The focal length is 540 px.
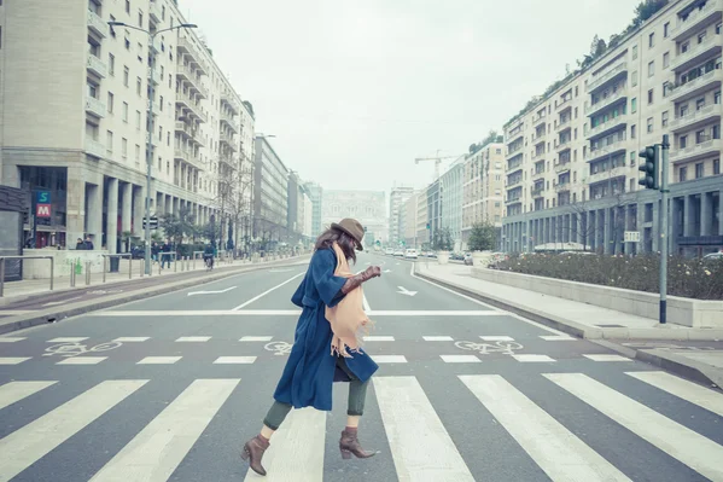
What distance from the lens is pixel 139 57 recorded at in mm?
44505

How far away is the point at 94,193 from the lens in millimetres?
36923

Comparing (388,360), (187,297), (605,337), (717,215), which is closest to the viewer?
(388,360)

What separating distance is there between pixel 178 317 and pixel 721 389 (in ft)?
32.3

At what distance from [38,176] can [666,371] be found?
40.7 metres

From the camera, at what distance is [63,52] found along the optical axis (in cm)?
3438

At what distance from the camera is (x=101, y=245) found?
40834 mm

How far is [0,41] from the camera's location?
34074 mm

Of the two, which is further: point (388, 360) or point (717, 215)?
point (717, 215)

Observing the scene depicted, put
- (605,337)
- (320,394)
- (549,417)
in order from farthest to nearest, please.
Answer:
1. (605,337)
2. (549,417)
3. (320,394)

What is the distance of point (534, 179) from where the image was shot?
74.8m

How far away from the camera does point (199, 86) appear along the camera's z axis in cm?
5947

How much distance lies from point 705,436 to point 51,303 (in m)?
13.7

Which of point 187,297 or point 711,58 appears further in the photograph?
point 711,58

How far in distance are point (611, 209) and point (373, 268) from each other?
5476 cm

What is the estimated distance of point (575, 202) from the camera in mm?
57471

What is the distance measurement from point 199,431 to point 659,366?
584 cm

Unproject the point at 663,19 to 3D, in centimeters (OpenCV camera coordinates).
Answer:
(2508, -1836, 4505)

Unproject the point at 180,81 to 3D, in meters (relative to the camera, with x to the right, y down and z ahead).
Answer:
(-18.41, -16.20, 55.16)

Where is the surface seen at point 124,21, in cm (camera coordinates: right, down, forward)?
(-1779, -1651, 4078)

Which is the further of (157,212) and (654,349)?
(157,212)

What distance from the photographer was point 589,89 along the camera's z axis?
57301mm

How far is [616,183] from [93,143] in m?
45.5
